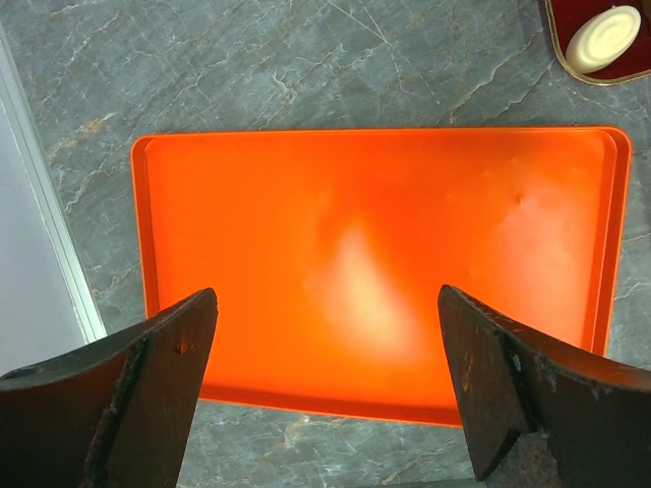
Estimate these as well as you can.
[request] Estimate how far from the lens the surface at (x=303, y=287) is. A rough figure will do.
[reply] about 29 cm
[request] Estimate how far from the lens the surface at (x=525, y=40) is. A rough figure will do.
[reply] about 24 cm
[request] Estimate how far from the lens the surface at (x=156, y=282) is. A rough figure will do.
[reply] about 31 cm
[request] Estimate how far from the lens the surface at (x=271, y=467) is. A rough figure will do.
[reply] about 33 cm
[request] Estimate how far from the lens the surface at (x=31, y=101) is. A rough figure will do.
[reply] about 31 cm
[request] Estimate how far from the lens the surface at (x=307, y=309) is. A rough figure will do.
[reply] about 29 cm
